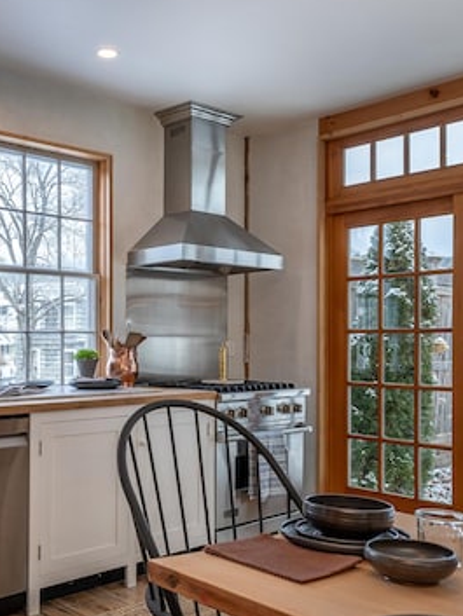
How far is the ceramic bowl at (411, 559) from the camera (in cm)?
116.2
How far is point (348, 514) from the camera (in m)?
1.408
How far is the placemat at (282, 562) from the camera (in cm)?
131.2
